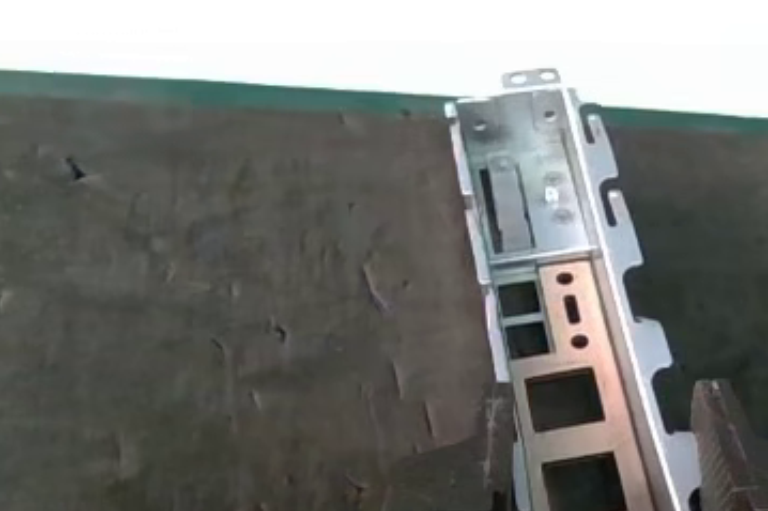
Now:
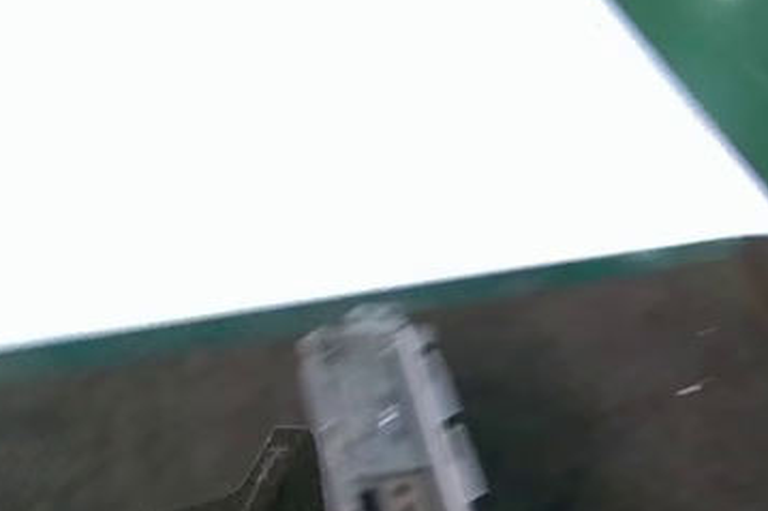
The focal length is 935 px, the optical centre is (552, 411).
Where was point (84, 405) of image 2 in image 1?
[226, 142]
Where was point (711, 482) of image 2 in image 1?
out of view
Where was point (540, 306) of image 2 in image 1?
[740, 147]
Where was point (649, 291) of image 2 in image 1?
out of view
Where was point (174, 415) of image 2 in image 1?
[324, 174]
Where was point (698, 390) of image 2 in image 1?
out of view
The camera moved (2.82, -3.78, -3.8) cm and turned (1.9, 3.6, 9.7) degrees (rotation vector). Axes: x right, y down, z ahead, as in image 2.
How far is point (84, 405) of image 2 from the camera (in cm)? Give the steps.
In image 1: (226, 142)
Lens distortion: small
Without the rotation = (226, 142) rotated by (-1.9, -3.6, -9.7) degrees = (122, 233)
Parallax in y = 233 - 405 = -172 px
Pixels from centre = 233 - 411 = -178 px
Depth = (focal length · move down - pixels from centre · move ahead) / parallax = (935 · (-3.78) - (-178) · (-3.8)) / (-172) = (-3534.3 - 676.4) / (-172) = -4210.7 / (-172) = 24.5 cm
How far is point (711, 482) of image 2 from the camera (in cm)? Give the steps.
In image 1: out of view, so can't triangulate
Depth ≈ 28.8 cm
